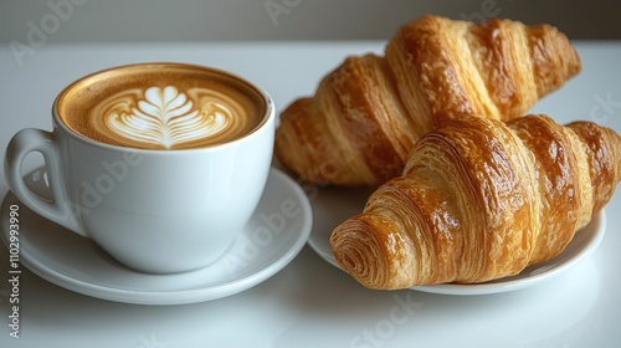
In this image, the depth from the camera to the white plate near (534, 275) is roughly 57.3 cm.
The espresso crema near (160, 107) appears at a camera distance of 58.6 cm.
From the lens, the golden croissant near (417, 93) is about 61.5 cm away.
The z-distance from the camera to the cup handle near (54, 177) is 56.6 cm.
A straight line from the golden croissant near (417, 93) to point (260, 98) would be 7.4 cm long.
